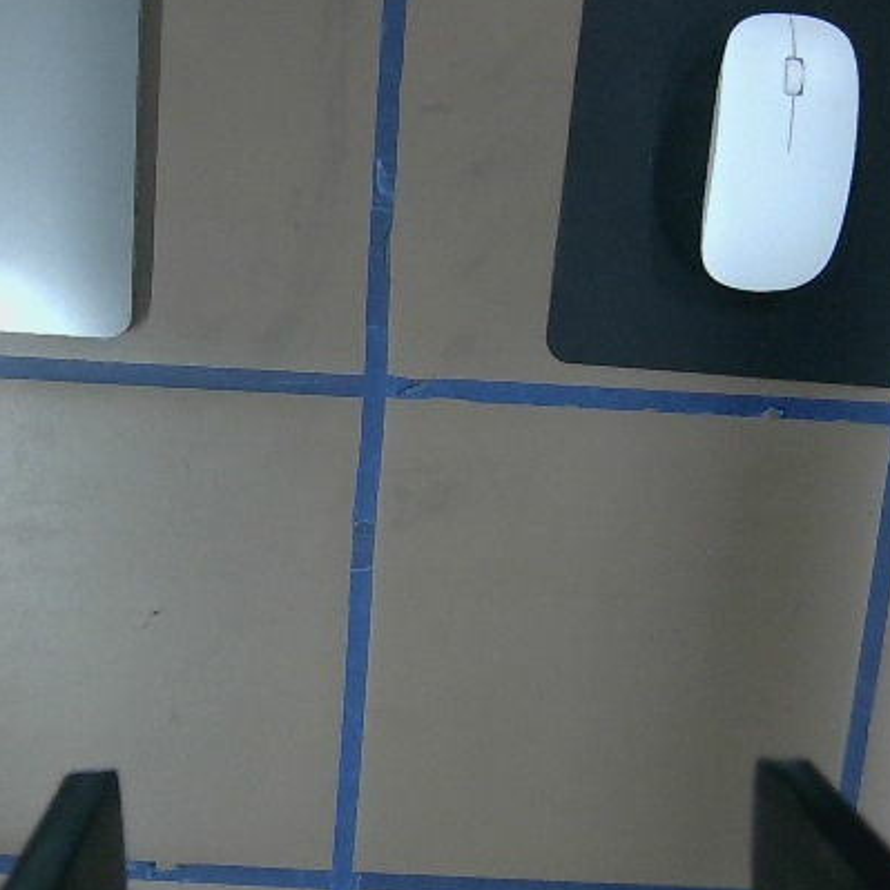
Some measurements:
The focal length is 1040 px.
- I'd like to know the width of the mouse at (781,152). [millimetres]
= 60
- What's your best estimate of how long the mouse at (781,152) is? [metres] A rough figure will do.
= 0.11
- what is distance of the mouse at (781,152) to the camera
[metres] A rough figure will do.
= 0.42
